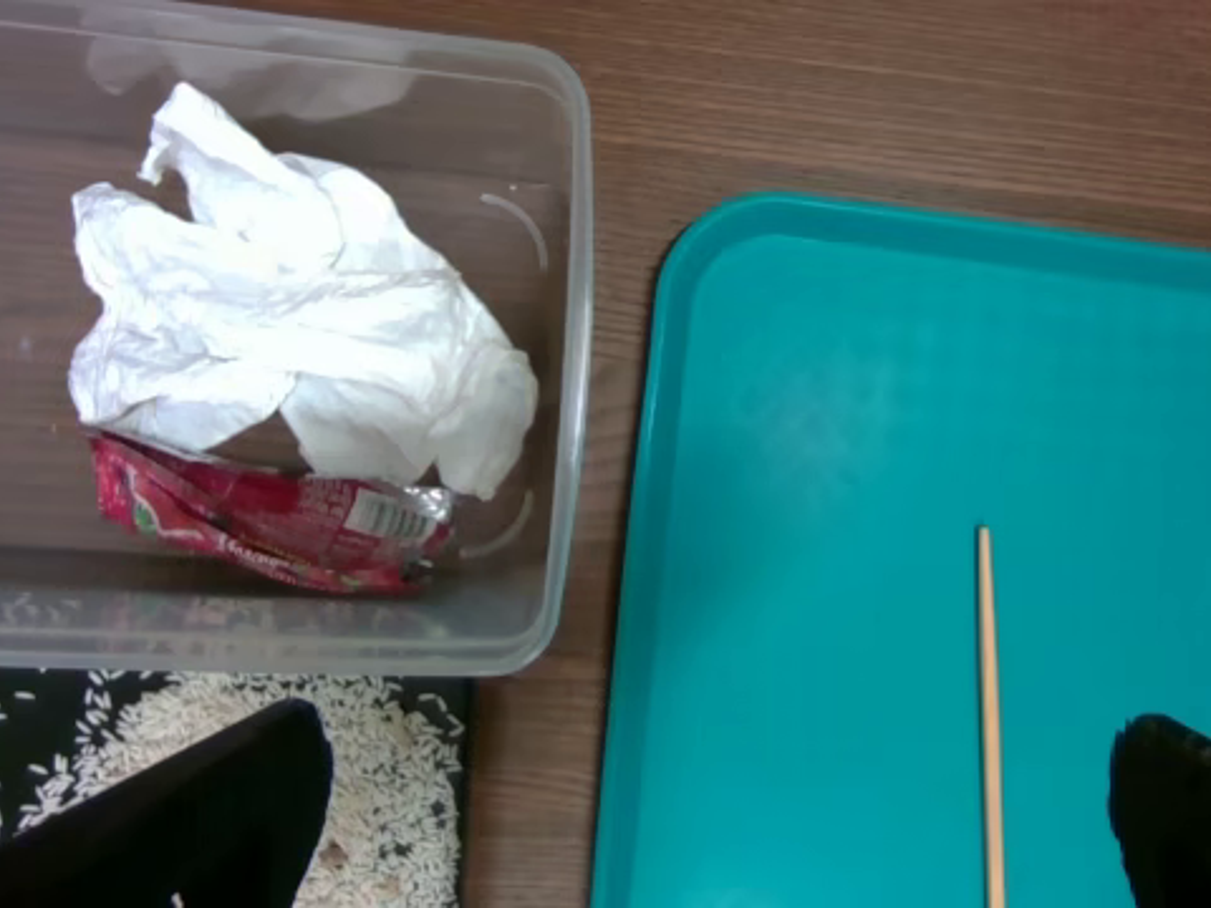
Figure out the length of the red wrapper. That's around 12.3 centimetres.
Looking at the picture, what's the actual width of the red wrapper? roughly 3.9 centimetres
Straight-line distance, the thin wooden chopstick @ column 987, row 581 to the red wrapper @ column 326, row 533? ~26.8 centimetres
